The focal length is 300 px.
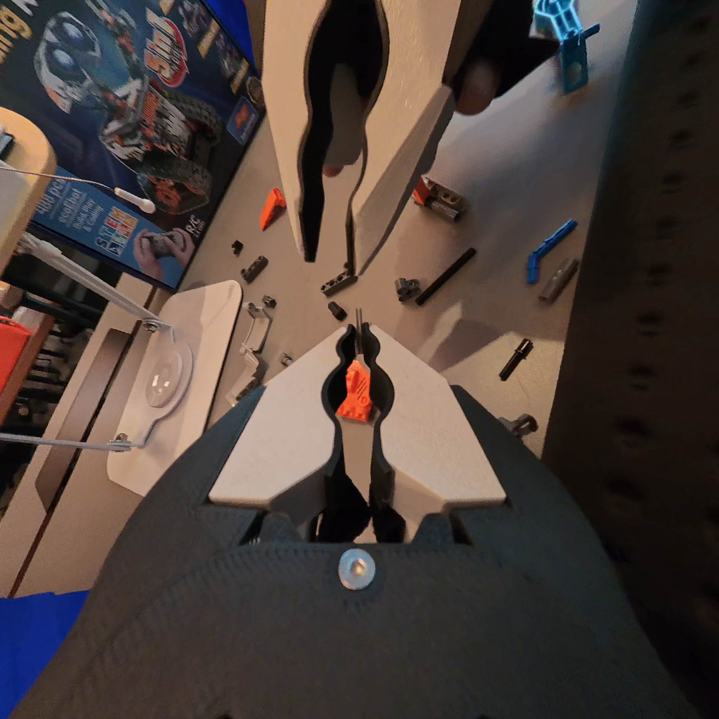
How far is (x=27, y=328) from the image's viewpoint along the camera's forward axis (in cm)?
127.4

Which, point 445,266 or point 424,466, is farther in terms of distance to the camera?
point 445,266

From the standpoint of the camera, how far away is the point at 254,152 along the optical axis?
0.408 metres

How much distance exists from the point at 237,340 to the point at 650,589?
302 mm

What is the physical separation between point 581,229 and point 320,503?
185mm

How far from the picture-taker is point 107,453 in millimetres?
358

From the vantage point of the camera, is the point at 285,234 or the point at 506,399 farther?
the point at 285,234

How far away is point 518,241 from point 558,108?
0.095m

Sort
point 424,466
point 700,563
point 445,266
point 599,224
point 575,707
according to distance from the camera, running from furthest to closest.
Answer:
point 445,266
point 599,224
point 700,563
point 424,466
point 575,707

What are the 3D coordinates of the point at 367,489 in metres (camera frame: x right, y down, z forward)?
(0.005, 0.076, 0.176)

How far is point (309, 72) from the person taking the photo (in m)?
0.102

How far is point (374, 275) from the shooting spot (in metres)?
0.226

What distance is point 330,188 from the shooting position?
0.952 feet

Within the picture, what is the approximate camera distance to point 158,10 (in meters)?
0.320

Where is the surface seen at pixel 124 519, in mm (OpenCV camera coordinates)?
(-231, 158, 296)

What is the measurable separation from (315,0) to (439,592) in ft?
0.521

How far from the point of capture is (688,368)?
10.7 cm
